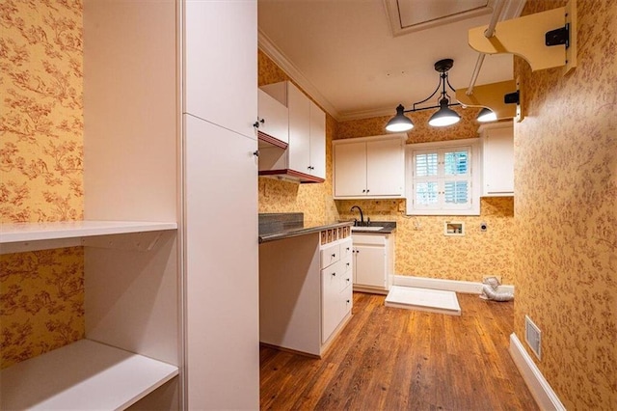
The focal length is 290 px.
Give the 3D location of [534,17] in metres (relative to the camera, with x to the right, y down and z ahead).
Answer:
(1.06, -0.88, 1.34)

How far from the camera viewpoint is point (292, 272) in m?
2.22

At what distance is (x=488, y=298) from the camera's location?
11.4 ft

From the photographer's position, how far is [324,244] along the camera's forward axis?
7.43ft

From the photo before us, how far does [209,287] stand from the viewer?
1.02 metres

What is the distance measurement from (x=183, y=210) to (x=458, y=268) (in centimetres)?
388

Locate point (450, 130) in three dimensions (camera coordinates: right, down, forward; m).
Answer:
(1.95, -1.02, 3.92)

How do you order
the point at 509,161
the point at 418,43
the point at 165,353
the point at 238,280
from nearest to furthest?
the point at 165,353, the point at 238,280, the point at 418,43, the point at 509,161

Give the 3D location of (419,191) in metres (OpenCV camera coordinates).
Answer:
(1.60, -0.20, 4.11)

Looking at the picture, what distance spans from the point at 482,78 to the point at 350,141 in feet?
5.55

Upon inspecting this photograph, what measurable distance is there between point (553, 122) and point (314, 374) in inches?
81.1

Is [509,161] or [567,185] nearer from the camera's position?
[567,185]

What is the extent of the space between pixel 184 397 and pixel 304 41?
2.58 metres

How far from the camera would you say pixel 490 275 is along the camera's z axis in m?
3.71

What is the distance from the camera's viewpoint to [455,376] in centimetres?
192

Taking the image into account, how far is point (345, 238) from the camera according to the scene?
9.21 ft

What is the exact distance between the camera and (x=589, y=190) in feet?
3.85

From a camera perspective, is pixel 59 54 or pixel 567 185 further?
pixel 567 185

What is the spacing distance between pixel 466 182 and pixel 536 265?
2369 millimetres

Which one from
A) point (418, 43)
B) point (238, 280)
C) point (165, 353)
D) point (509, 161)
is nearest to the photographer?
point (165, 353)

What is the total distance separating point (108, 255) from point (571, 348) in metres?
1.98

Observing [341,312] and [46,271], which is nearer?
[46,271]

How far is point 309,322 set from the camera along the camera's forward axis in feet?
7.11
